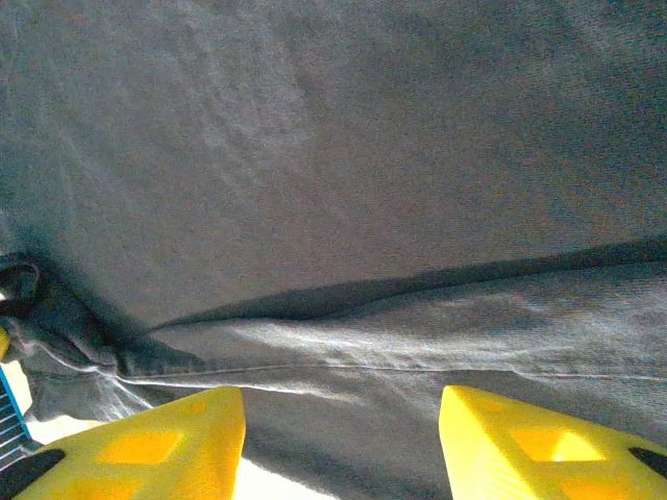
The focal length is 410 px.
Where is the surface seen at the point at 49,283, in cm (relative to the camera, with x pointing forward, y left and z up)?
(38.2, 27.0, -2.8)

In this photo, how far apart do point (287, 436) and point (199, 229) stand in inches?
5.74

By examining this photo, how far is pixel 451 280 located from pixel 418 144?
0.059 metres

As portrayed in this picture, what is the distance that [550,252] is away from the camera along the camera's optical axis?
5.89 inches

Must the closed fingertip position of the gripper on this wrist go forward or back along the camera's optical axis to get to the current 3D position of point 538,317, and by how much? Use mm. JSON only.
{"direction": "forward", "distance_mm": 63}

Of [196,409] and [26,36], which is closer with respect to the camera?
[196,409]

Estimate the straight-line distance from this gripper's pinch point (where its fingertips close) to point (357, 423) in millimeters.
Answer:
148

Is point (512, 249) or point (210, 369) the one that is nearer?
point (512, 249)

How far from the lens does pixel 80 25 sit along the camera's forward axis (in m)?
0.256

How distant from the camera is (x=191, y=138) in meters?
0.233

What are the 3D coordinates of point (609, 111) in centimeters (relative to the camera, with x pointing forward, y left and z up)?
(12.8, -8.7, 4.5)

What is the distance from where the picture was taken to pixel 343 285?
20.5 cm

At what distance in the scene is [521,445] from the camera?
0.069 metres

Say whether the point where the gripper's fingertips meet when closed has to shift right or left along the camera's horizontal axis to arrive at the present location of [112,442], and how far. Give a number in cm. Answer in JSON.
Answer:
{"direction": "left", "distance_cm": 3.8}

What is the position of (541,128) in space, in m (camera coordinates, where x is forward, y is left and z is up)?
(0.139, -0.071, 0.043)

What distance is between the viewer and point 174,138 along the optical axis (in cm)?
24.0

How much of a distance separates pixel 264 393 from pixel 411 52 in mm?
216

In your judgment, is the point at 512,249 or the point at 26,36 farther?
the point at 26,36

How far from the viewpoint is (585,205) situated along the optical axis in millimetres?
139

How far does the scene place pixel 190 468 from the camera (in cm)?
6.2

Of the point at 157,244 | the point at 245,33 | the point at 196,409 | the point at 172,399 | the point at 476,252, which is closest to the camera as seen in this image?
the point at 196,409

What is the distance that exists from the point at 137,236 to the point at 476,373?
24.4 centimetres

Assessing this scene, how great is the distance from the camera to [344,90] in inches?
6.84

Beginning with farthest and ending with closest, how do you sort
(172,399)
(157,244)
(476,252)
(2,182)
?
1. (2,182)
2. (172,399)
3. (157,244)
4. (476,252)

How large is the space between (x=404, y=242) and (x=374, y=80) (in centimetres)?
6.8

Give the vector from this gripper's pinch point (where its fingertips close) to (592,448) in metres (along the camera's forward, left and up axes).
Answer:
(-0.030, -0.038, 0.004)

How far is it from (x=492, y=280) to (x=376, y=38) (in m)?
0.106
